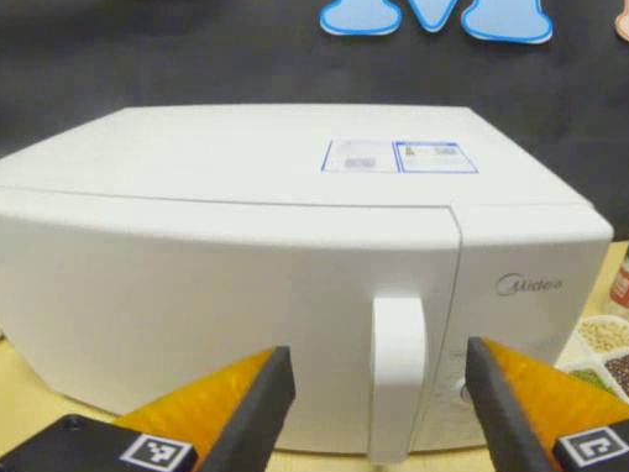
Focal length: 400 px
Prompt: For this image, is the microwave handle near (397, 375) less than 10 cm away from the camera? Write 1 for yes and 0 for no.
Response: 0

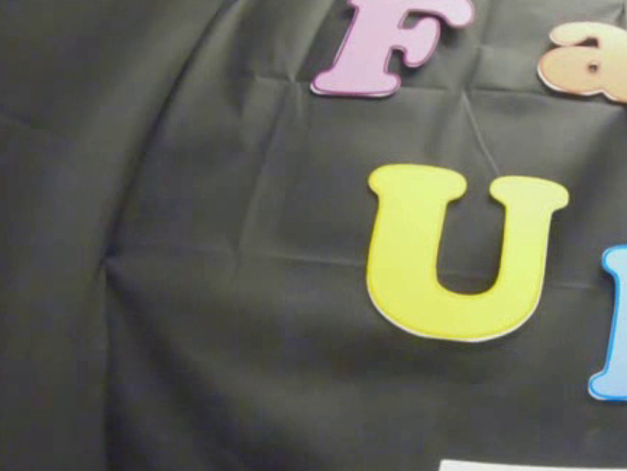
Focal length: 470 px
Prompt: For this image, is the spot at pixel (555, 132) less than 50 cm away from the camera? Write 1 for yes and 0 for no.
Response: 0

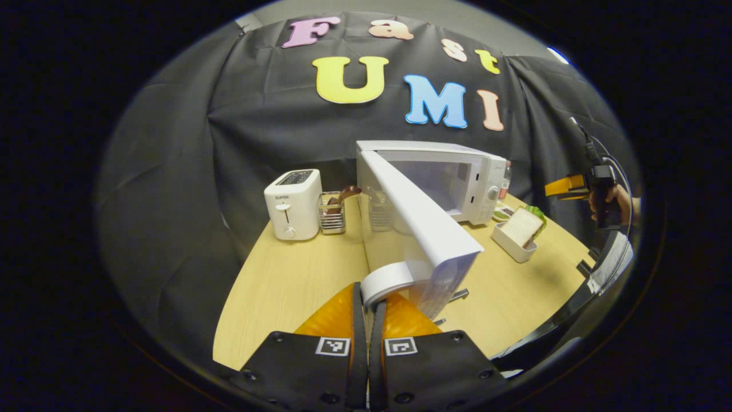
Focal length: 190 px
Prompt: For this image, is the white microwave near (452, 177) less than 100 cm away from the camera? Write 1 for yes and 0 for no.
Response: 1

